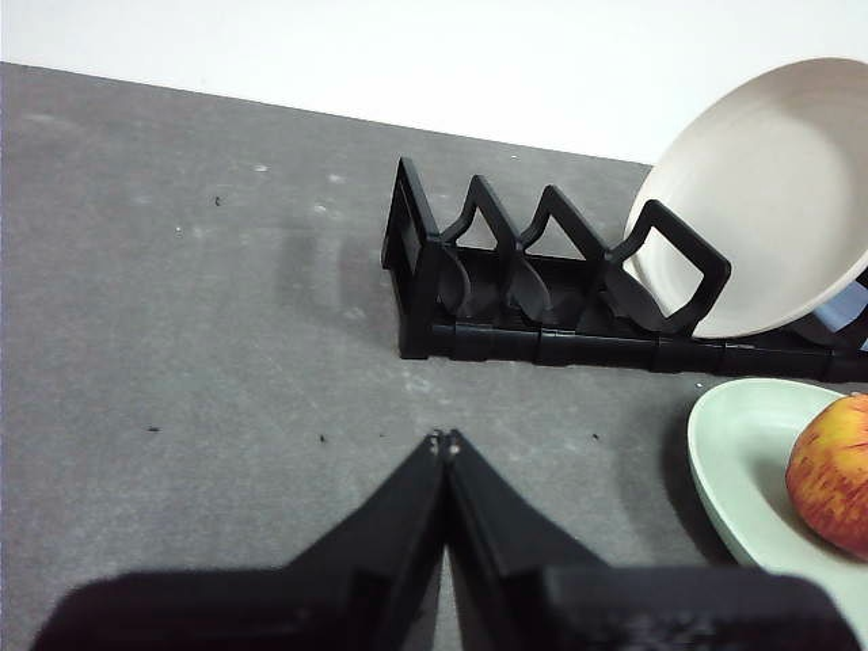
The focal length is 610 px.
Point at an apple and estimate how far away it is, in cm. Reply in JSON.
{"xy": [834, 472], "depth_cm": 27.4}
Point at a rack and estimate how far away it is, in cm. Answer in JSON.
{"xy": [544, 297], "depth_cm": 39.4}
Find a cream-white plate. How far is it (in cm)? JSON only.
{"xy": [768, 205], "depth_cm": 42.0}
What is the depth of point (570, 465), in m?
0.310
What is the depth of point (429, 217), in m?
0.334
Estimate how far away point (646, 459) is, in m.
0.328
